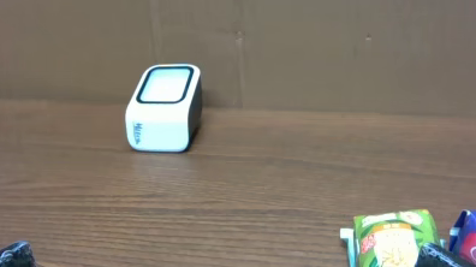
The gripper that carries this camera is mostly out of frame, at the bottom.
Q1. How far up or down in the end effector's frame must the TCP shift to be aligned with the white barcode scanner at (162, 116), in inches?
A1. It's 6 in down.

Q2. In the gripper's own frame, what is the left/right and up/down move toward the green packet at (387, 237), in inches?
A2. It's 4 in to the right and 4 in down in the gripper's frame.

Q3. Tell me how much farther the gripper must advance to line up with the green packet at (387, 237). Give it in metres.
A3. About 0.13 m, forward only.

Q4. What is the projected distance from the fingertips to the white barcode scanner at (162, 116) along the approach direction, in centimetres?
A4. Roughly 41 cm ahead of the tips.

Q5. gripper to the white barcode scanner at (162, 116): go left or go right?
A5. Should be left.

